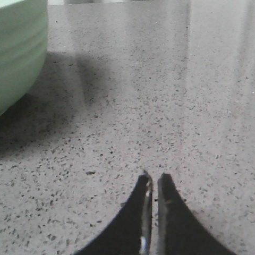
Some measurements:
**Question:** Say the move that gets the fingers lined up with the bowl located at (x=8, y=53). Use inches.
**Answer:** 3.7 inches left / 2.1 inches up

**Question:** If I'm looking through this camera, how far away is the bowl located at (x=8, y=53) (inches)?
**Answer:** 6.7 inches

